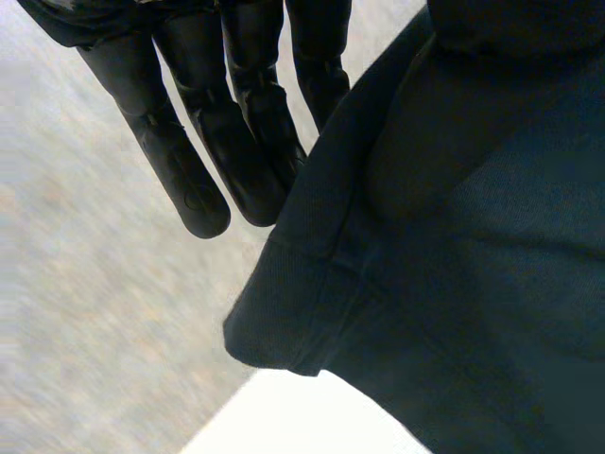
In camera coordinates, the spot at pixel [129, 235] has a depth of 21.2 inches.
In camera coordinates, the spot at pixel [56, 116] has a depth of 19.8 inches.
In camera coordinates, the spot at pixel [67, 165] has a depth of 20.0 inches.
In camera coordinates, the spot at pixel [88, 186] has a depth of 20.4 inches.
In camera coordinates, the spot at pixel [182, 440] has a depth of 22.3 inches.
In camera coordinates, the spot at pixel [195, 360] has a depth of 22.6 inches.
